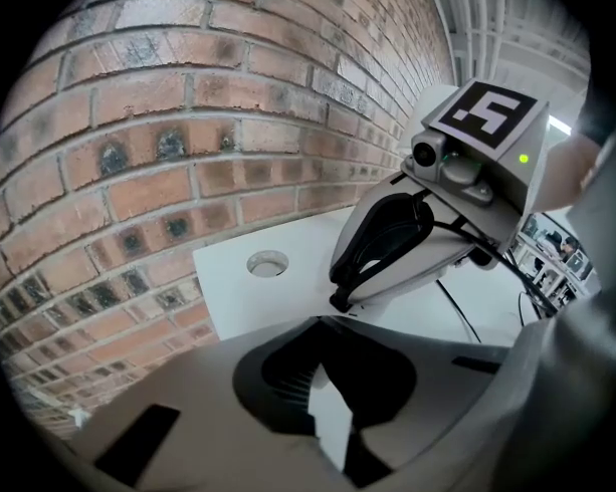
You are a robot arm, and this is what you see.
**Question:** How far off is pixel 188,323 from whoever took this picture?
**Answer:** It's roughly 25.5 cm from the lens.

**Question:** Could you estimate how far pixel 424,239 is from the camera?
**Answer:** Roughly 8.1 cm from the viewpoint.

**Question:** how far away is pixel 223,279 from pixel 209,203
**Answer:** Looks like 11.5 cm.

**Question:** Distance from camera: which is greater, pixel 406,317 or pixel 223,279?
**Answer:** I'd go with pixel 223,279.

